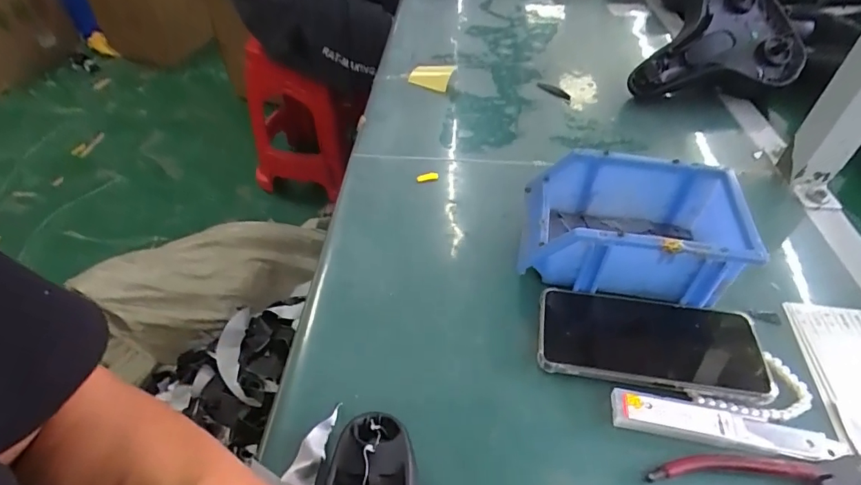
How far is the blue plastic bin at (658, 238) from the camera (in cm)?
41.8
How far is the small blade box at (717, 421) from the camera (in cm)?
32.5
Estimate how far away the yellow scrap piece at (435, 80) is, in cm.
69.5
